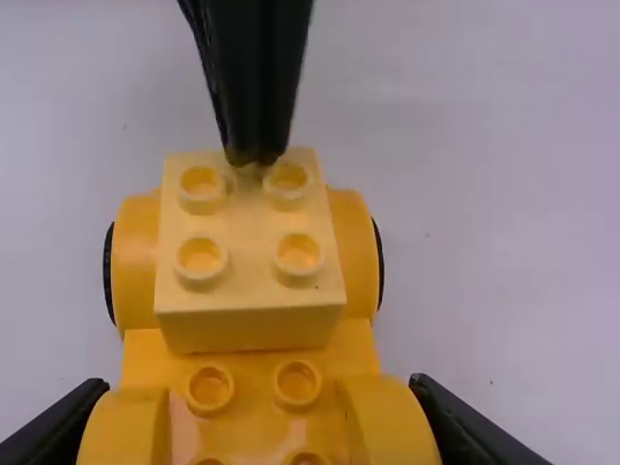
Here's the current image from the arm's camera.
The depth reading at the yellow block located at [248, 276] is 81 mm.
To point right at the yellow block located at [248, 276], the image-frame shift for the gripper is up.
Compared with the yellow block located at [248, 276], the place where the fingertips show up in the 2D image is lower.
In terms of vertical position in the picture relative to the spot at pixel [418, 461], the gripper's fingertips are further up.
